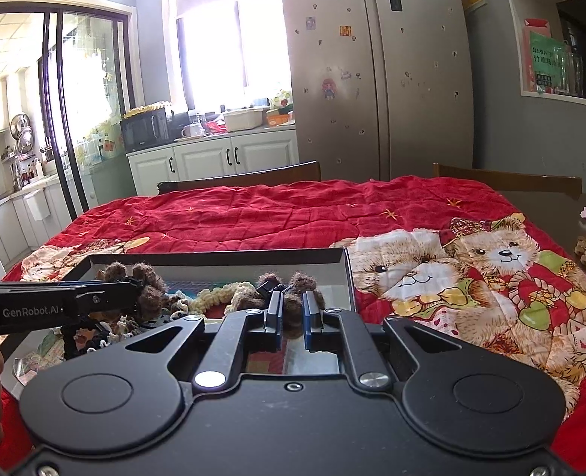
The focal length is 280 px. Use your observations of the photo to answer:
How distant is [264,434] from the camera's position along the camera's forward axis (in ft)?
0.137

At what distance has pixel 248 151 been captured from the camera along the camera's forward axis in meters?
1.700

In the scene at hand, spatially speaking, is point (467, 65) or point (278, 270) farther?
point (467, 65)

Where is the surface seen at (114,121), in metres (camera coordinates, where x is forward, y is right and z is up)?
(1.777, -1.449, 0.934)

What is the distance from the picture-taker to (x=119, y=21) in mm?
1506

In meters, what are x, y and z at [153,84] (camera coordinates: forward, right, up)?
(1.899, -1.185, 1.296)

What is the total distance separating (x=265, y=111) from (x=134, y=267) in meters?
1.771

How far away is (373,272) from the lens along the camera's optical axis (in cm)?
27.6

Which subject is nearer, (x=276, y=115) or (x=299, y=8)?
(x=299, y=8)

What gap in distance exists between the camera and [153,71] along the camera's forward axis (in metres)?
1.842

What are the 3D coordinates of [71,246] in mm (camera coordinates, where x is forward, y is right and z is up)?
(422, -437, -19)

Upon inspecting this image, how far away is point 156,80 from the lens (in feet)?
6.156

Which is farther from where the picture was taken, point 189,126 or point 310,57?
point 189,126

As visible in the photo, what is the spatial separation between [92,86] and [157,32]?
2.336ft

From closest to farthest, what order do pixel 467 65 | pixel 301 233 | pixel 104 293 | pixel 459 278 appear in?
pixel 104 293 < pixel 459 278 < pixel 301 233 < pixel 467 65

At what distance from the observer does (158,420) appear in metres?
0.040

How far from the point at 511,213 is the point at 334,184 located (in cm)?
32.5

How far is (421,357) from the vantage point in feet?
0.204

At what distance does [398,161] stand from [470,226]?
3.384 ft

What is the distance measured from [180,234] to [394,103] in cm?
114.9

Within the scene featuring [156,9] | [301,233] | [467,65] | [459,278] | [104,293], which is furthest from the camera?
[156,9]

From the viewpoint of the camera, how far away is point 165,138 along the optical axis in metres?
1.735

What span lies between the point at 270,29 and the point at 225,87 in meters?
0.603
